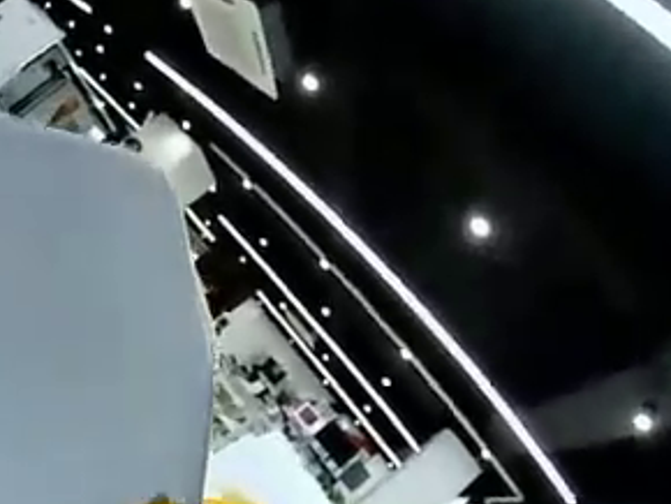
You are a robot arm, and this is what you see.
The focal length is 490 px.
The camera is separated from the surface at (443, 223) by 3.6 m.
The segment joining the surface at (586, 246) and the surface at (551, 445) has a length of 2.4 m.
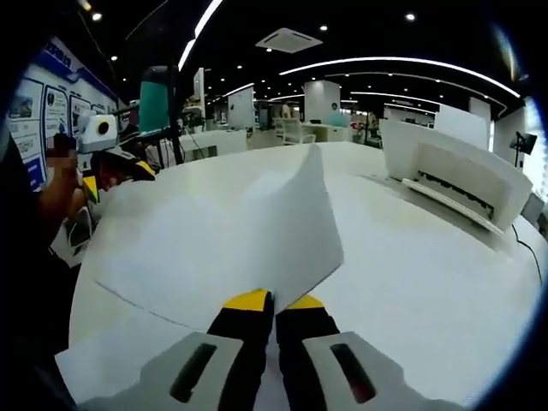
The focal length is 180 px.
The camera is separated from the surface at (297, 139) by 3.3 m.
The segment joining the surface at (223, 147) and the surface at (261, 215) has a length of 1.9 m.
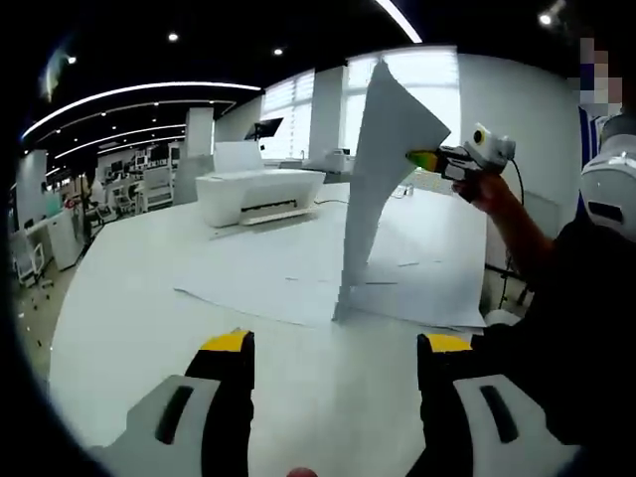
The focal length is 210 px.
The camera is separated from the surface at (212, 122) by 4.3 m.
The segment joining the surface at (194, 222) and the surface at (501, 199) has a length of 0.8 m.
